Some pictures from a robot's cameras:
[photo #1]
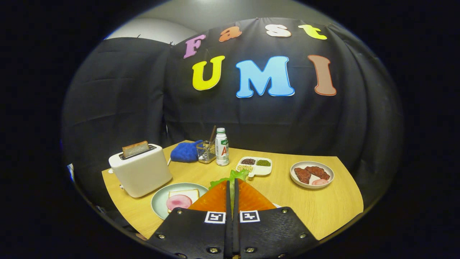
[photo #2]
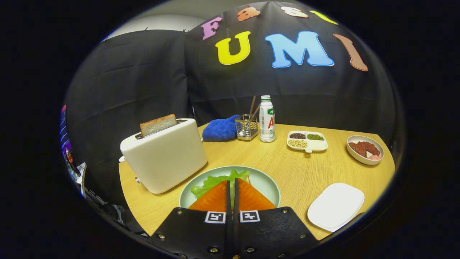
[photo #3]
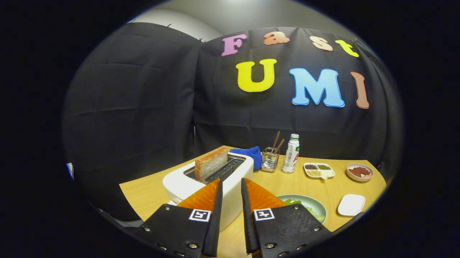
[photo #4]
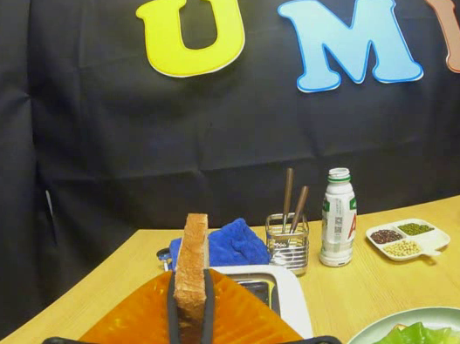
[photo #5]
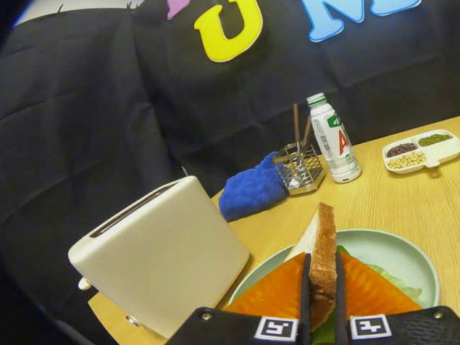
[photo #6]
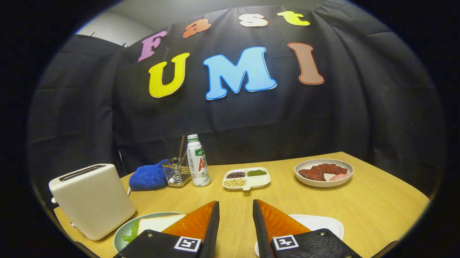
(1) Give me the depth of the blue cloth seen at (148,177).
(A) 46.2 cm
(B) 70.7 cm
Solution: A
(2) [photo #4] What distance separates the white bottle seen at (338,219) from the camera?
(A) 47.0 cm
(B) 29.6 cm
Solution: A
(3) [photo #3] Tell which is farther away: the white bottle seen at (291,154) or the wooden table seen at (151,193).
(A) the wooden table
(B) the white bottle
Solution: B
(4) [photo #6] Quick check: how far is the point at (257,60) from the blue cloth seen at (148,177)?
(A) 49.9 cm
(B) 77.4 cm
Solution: B
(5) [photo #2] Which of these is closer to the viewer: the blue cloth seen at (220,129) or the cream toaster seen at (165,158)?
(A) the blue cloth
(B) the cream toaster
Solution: B
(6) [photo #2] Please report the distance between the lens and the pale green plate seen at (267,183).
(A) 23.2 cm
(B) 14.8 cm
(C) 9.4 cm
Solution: A
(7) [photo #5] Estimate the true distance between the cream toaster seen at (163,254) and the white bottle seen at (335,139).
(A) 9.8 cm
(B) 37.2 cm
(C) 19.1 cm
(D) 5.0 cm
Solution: B
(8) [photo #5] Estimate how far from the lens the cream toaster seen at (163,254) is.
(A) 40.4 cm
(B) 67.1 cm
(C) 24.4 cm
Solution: C
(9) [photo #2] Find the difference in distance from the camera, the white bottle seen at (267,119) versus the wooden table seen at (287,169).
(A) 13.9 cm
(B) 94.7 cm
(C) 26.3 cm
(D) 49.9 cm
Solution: A
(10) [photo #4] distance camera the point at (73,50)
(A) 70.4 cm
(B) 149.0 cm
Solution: A
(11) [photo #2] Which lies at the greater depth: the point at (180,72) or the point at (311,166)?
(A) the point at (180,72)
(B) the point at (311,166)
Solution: A
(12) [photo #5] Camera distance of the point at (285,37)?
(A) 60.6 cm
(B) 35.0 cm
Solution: A
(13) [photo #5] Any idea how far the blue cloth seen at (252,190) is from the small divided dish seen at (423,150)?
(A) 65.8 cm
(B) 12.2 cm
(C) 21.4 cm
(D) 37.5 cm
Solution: D
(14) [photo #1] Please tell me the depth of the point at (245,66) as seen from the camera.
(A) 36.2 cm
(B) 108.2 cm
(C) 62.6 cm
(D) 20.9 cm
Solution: C
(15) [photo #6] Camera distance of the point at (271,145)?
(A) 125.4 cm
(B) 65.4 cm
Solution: B
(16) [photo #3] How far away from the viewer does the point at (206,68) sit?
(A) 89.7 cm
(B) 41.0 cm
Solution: A
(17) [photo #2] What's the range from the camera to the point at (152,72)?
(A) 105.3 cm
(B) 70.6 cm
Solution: B
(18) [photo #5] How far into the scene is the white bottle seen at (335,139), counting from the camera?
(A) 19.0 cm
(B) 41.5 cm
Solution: B
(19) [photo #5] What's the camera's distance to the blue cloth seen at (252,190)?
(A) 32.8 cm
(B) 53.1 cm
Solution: B
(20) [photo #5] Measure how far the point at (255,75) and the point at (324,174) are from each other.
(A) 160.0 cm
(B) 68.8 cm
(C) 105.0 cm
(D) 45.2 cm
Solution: D
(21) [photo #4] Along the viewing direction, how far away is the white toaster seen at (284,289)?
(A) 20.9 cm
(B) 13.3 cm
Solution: A
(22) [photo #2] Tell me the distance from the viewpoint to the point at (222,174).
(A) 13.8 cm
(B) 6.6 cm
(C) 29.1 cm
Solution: C
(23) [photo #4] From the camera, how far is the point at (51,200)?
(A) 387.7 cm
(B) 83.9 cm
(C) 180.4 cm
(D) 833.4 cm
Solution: B
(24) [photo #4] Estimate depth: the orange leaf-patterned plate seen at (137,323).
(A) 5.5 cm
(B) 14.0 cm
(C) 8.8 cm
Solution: C
